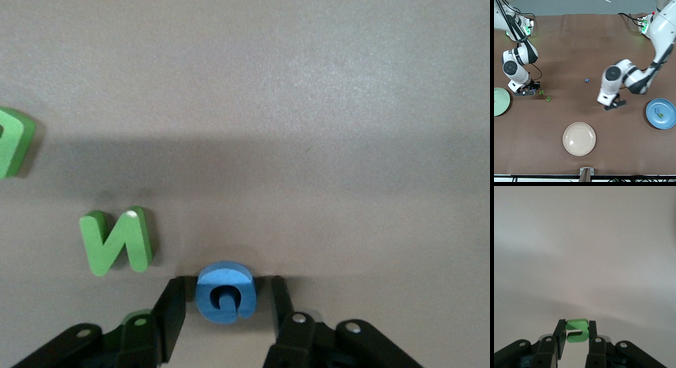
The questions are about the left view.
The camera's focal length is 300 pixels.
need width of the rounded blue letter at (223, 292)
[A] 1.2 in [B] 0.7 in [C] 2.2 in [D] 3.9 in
A
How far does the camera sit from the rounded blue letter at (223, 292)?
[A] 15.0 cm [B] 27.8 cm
A
